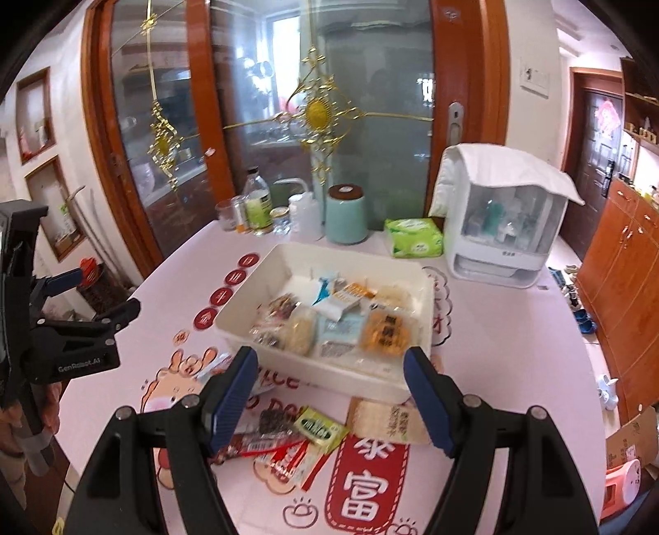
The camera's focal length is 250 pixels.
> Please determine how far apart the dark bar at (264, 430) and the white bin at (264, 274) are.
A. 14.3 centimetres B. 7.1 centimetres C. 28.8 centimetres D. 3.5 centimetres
C
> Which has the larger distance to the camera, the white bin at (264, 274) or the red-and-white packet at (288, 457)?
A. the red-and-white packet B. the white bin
B
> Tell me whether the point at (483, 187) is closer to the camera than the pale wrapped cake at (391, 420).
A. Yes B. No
B
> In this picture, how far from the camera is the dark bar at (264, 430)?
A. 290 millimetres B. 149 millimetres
A
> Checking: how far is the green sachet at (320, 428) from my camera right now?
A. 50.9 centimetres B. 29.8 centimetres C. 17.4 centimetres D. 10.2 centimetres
B
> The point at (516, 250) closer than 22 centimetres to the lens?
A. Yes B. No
B
